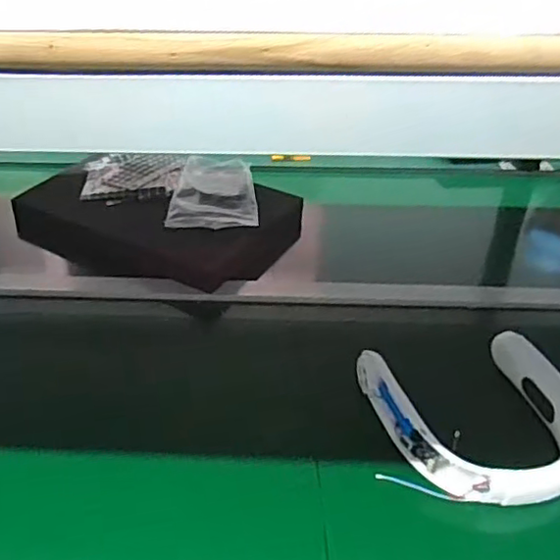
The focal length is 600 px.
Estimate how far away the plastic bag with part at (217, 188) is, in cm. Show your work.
Opposite edges: (163, 223), (259, 222)
True size ≈ 16.5 cm
Size in pixels = √((259 - 163)² + (223 - 222)²) = 96 px
Depth = focal length · true size / size in pixels = 600 · 16.5 / 96 = 103.1 cm
